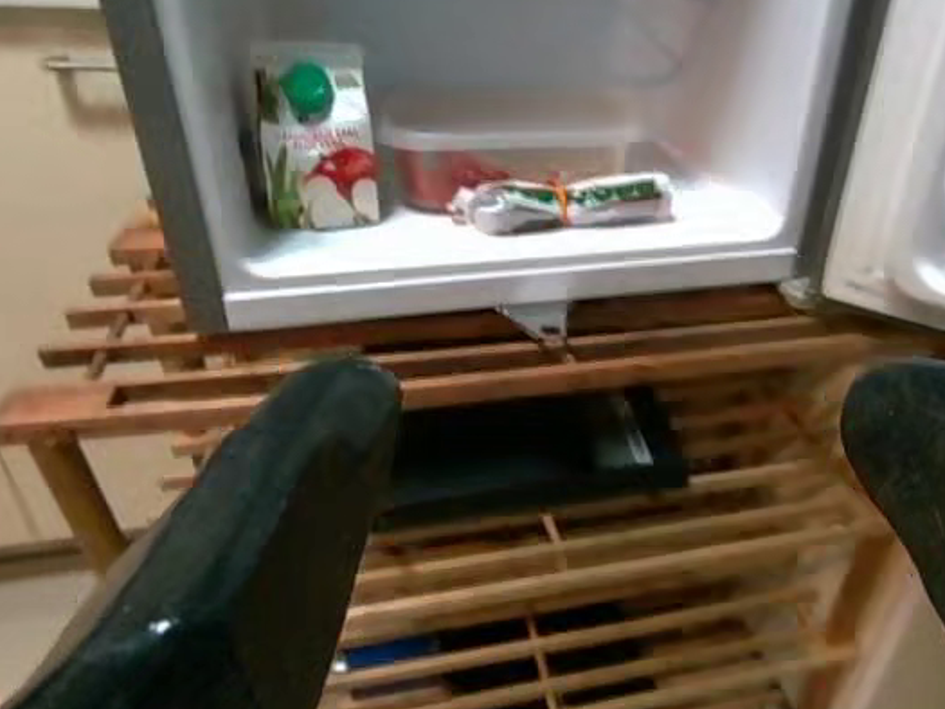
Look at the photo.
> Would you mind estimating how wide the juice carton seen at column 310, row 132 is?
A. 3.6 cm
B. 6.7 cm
B
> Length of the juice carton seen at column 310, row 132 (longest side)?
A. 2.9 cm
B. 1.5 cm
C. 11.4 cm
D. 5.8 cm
C
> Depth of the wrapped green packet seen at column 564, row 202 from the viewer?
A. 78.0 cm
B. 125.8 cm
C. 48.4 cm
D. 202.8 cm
C
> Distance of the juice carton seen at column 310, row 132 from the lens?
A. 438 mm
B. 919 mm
A
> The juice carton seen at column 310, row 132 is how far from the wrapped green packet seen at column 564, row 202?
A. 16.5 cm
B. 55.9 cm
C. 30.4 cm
A
